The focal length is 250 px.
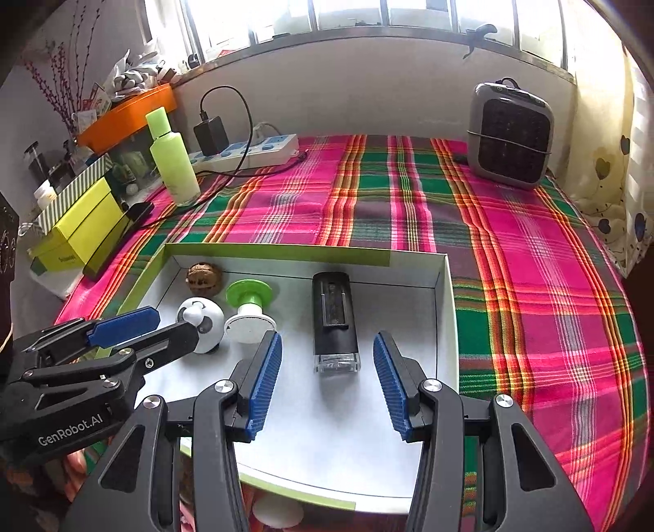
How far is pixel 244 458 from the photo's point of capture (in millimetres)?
113

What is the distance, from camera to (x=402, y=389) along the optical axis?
76 mm

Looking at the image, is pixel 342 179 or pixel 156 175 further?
pixel 156 175

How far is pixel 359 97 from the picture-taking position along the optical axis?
0.409m

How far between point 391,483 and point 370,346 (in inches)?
3.40

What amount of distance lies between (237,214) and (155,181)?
37.5 cm

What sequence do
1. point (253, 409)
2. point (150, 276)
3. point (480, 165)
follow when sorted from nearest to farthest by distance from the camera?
point (253, 409)
point (150, 276)
point (480, 165)

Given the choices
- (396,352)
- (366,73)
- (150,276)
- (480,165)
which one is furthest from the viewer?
(366,73)

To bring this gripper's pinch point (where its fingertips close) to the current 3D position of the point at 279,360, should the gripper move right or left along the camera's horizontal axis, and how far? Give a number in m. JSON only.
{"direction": "left", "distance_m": 0.023}

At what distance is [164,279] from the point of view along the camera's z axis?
0.205 m

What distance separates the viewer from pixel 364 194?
26.3 cm

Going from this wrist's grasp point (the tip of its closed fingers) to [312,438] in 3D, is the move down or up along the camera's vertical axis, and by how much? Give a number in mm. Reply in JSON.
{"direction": "down", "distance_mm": 55}

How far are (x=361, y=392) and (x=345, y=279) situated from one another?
0.073 metres

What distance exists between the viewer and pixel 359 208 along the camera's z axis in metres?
0.244

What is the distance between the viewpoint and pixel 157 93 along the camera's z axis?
1.155ft

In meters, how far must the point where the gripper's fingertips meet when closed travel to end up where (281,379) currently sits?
0.043

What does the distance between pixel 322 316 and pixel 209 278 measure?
0.099 meters

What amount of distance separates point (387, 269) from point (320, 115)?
0.441 meters

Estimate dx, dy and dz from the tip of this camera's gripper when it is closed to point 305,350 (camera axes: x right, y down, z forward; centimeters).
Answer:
(-1.4, 1.2, 2.7)

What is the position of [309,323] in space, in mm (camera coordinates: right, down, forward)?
(-10, 33, 169)

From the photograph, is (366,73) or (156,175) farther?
(156,175)

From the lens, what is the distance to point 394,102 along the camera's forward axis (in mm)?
400

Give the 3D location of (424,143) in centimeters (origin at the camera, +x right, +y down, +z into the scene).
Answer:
(16.4, -21.7, 35.3)

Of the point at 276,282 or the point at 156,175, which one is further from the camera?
the point at 156,175

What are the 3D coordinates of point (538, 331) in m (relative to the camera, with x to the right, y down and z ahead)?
(0.158, 0.042, 0.133)

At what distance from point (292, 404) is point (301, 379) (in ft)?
0.057

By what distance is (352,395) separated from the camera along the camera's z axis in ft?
0.436
